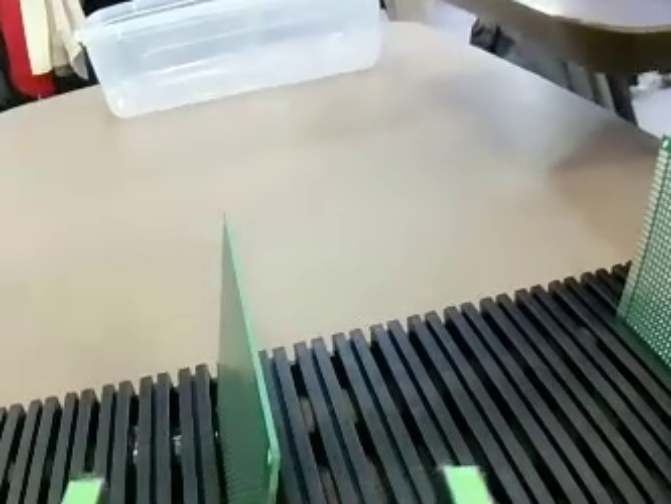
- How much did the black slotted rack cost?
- Can't tell from the photo
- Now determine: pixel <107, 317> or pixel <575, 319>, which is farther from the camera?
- pixel <107, 317>
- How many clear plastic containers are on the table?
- One
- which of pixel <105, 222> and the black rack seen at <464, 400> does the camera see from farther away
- pixel <105, 222>
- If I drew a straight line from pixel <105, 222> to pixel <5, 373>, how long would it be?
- 17.5cm
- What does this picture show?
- Two thin green boards stand upright in a black slotted rack at a beige table, with a clear plastic container at the far side and two green-tipped shapes at the bottom edge.
